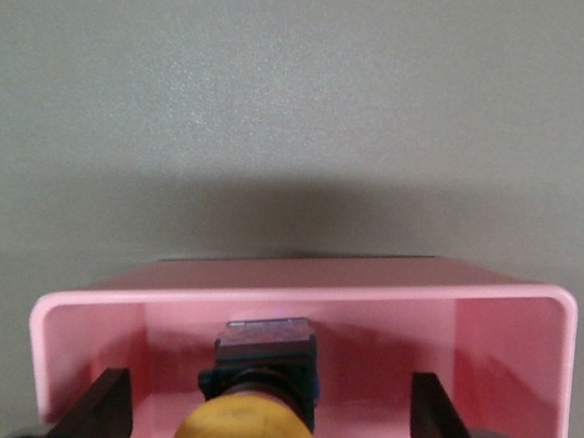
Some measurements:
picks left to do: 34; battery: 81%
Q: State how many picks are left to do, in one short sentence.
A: There are 34 picks left to do.
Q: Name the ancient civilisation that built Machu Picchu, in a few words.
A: The Inca
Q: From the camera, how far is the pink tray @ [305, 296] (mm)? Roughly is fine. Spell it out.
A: One hundred twenty-eight millimetres
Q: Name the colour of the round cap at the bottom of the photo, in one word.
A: Yellow
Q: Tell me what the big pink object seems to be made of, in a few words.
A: Smooth plastic
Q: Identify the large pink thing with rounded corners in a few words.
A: An open tray or box
